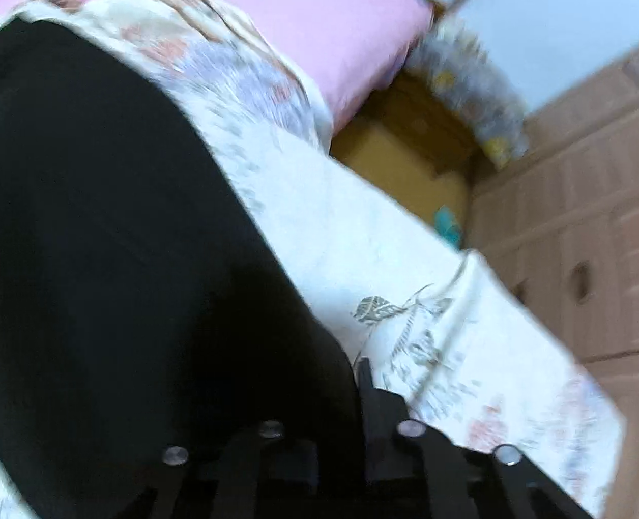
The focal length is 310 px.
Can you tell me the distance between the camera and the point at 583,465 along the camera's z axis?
0.231 meters

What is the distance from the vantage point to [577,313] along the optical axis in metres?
0.531

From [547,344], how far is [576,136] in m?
1.016

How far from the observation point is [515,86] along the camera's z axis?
3.505ft

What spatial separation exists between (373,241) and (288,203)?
5.6 centimetres

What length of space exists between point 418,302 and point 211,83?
31.2 centimetres

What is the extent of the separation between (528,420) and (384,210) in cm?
22.3

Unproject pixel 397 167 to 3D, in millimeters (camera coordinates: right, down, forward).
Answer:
(311, -381, 1218)

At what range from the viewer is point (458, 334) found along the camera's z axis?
0.639 feet

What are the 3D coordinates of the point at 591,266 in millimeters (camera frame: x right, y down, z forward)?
(651, -3, 549)

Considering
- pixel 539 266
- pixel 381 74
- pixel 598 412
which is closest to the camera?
pixel 598 412

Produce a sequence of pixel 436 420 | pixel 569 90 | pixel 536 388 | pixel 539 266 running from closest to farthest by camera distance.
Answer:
1. pixel 436 420
2. pixel 536 388
3. pixel 539 266
4. pixel 569 90

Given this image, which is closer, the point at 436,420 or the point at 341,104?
the point at 436,420

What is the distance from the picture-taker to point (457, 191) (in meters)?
1.326

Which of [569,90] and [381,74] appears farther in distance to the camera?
[569,90]

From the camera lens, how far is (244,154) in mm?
180

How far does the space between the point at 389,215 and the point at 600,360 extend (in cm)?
59.9

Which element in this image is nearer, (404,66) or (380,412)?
(380,412)

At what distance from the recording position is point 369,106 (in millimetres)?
1171

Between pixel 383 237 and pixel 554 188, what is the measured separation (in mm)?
954

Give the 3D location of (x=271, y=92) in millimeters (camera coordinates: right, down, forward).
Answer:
(-60, -200, 337)

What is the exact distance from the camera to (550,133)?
0.921 metres

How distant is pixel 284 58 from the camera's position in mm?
355
